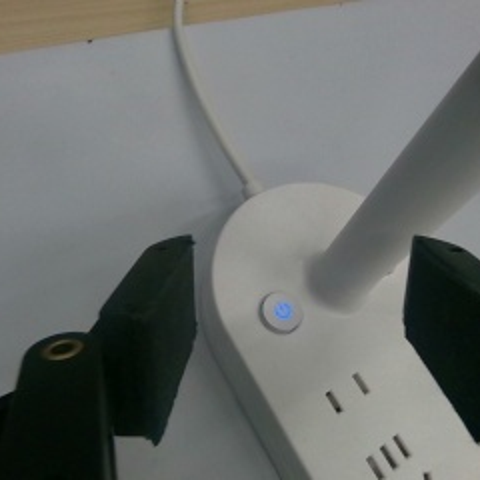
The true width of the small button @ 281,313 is 15 millimeters.
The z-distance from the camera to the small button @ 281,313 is 159 millimeters.
